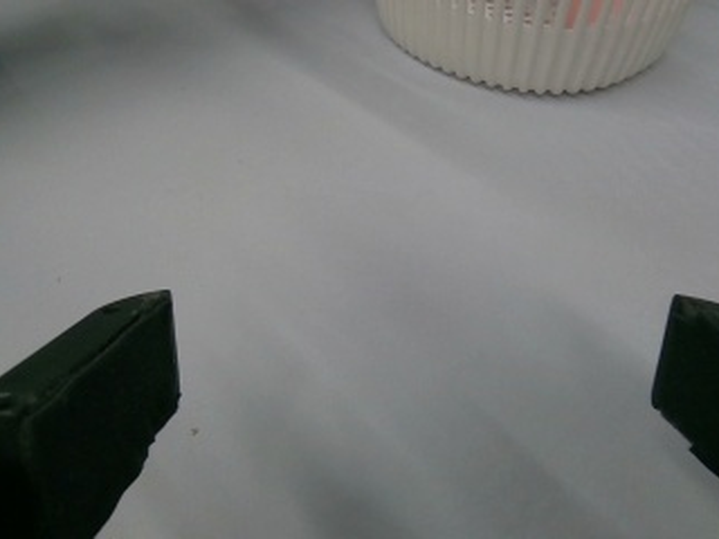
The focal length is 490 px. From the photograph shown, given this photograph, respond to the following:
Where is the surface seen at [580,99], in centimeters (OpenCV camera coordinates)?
(9.7, -7.4, 21.1)

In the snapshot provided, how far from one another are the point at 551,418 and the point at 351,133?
0.447 feet

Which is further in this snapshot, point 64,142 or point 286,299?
point 64,142

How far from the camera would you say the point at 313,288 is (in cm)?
15.8

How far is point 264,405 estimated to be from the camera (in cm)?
13.5

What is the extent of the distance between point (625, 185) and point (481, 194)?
0.174 feet

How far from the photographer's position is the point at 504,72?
20.7 centimetres

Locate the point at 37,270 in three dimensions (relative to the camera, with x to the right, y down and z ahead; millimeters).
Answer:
(-115, 0, 174)

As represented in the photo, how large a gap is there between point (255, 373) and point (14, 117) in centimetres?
19.7

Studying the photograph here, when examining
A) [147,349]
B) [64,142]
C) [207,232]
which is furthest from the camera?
[64,142]

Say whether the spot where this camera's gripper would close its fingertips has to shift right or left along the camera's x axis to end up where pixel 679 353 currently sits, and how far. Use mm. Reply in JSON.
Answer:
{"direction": "right", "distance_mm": 45}

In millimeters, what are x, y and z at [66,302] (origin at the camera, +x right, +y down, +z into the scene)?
(-98, 11, 164)

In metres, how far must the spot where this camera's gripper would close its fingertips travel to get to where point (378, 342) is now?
0.036

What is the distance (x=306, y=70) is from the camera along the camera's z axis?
23.9cm

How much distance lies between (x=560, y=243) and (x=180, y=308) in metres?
0.127

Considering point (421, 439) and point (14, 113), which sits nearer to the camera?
point (421, 439)

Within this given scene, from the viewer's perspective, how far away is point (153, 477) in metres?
0.126

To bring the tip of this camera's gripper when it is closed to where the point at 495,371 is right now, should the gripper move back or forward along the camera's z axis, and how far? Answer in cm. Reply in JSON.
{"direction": "forward", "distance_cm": 2.3}

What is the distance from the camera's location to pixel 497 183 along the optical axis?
7.17 inches

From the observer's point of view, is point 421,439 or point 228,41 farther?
point 228,41

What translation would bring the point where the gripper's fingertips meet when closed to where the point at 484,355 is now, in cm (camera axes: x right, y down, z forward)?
(2.5, 1.8, 2.7)

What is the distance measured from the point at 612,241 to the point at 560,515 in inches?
3.60

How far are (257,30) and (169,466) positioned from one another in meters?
0.232

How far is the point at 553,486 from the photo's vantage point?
0.116 metres

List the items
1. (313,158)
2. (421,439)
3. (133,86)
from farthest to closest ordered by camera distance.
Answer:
(133,86)
(313,158)
(421,439)

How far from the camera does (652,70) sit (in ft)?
0.729

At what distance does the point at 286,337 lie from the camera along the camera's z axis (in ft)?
0.484
